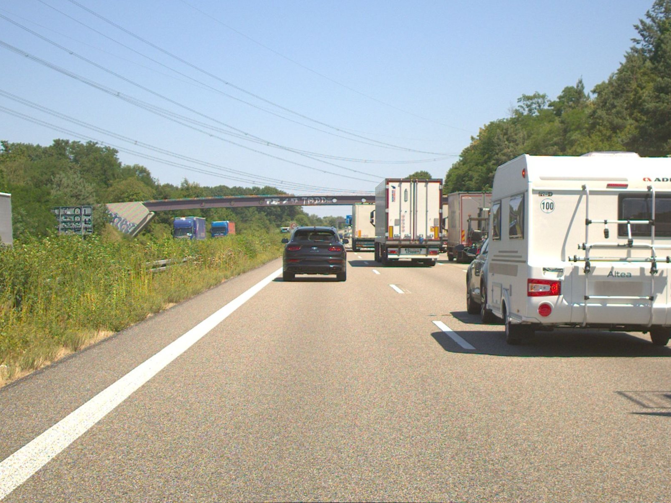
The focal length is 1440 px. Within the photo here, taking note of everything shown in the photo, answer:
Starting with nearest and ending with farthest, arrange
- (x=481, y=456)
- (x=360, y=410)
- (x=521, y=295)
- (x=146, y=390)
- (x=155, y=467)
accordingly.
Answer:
(x=155, y=467)
(x=481, y=456)
(x=360, y=410)
(x=146, y=390)
(x=521, y=295)

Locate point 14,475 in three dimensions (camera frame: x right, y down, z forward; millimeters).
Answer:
(-1995, 1382, 8933)

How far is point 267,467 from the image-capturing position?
925 cm

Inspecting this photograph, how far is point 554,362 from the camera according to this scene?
17114 mm

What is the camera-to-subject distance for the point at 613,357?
17.8m

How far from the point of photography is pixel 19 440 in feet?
34.2

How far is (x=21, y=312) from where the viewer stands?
1750 cm

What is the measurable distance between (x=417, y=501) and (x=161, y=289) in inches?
839

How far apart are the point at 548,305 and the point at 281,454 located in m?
7.26

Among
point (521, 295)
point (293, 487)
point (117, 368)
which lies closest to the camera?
point (293, 487)

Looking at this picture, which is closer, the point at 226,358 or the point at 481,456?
the point at 481,456

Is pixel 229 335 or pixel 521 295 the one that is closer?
pixel 521 295

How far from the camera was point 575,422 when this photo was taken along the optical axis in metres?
11.6

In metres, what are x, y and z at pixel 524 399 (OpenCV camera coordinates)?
(1.74, 1.35, 13.26)

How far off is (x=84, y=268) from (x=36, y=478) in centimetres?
1570

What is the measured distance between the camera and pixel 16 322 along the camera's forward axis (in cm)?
1667

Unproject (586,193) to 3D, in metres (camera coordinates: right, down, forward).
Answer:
(2.86, -0.65, 16.31)

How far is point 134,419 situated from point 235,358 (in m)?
5.64

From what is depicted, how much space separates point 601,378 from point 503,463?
5.86 metres

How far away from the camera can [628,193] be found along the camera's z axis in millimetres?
16342

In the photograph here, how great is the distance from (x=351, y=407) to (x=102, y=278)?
11.4 metres

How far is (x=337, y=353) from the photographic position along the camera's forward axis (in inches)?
707
